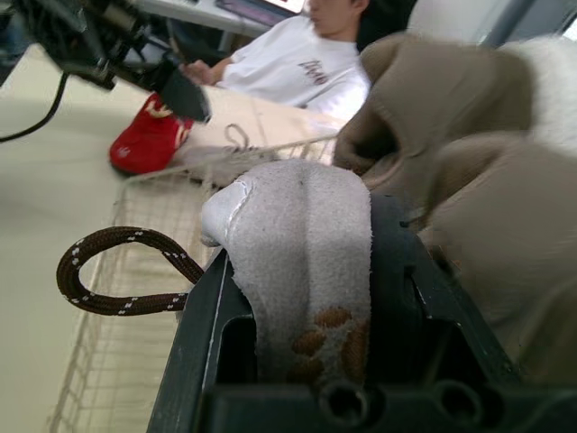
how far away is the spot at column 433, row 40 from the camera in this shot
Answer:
4.9 in.
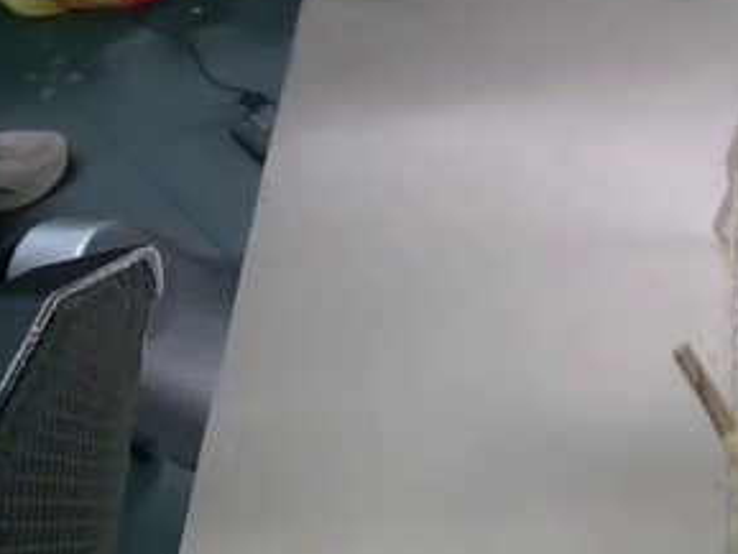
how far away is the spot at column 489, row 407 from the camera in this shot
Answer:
12.4 in.
